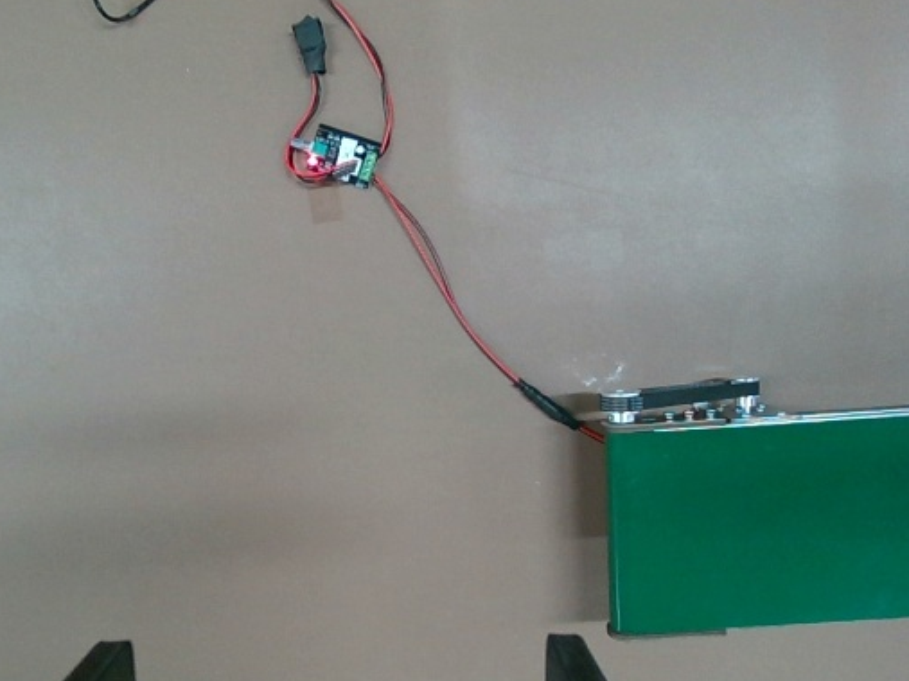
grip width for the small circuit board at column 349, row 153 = 3.3 centimeters
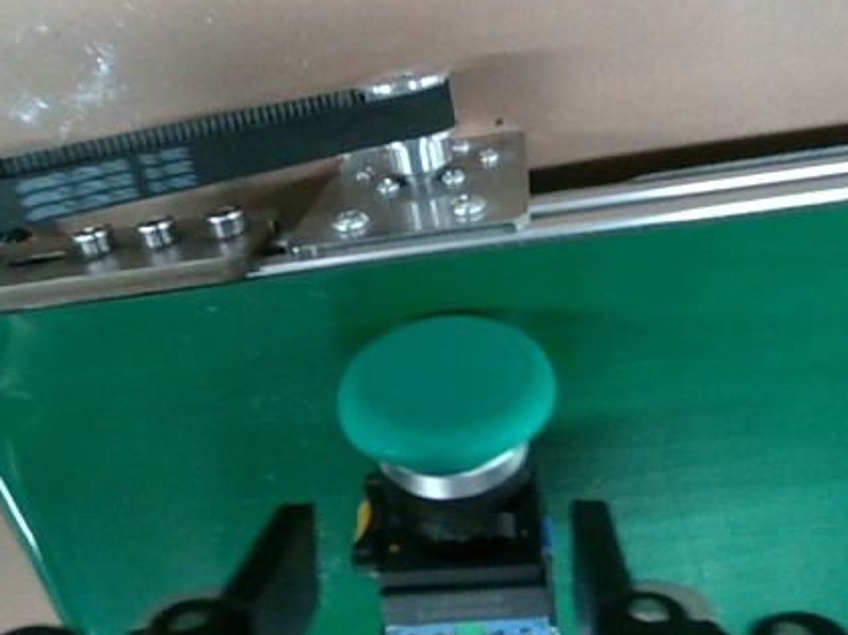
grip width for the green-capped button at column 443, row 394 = 4.1 centimeters
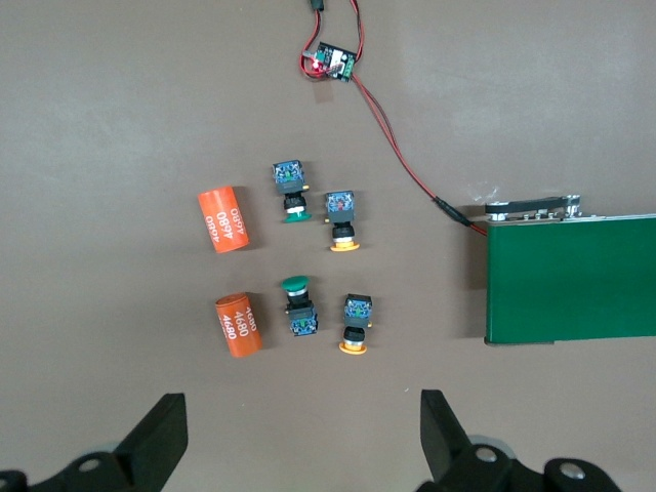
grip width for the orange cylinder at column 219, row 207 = 4.6 centimeters
